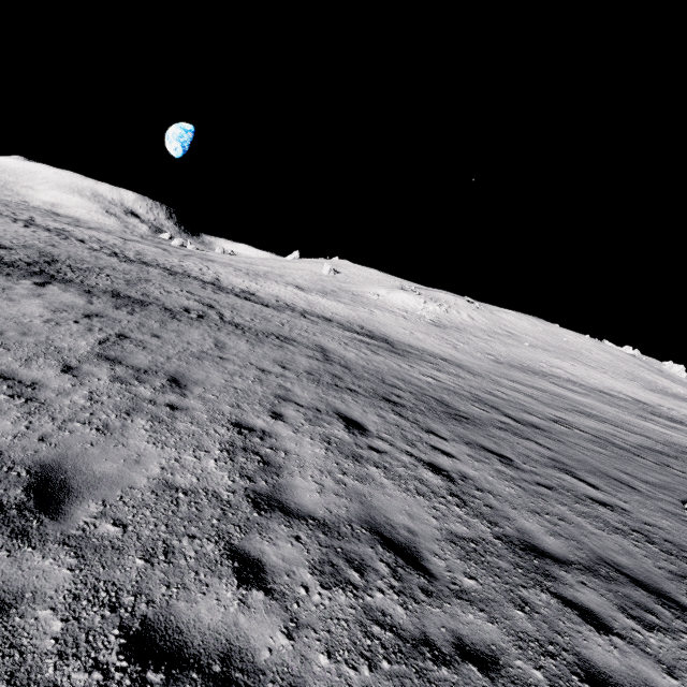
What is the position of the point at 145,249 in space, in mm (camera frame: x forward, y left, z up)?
(47812, 27567, 13074)

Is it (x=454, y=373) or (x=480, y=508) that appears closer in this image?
(x=480, y=508)

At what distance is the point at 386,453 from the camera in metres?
7.25

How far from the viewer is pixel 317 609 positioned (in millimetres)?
3264

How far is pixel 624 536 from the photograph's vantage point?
6641 millimetres

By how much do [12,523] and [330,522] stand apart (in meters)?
3.33

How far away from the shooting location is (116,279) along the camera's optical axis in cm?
1895

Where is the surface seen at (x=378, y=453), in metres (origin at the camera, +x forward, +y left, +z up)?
(7.12, -0.72, -2.28)

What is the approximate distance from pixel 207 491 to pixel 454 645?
3.25m

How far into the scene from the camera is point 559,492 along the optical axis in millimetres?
7867

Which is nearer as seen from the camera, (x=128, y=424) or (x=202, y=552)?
(x=202, y=552)

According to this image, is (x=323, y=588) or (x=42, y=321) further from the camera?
(x=42, y=321)

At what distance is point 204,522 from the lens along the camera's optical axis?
13.0 feet

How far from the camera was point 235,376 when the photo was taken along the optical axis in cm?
929

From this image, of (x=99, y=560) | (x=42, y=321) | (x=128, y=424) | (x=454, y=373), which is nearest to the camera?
(x=99, y=560)

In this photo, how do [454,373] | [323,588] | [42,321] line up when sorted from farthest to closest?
[454,373] → [42,321] → [323,588]

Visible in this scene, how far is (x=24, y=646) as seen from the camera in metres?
2.36

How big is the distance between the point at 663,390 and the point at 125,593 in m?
59.7

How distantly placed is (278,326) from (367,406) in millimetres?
10539

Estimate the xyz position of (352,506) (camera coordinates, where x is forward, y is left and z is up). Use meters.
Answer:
(5.11, -0.14, -2.42)

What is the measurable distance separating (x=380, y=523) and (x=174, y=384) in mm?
5295

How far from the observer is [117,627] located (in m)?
2.63

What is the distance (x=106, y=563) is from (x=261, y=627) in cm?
153
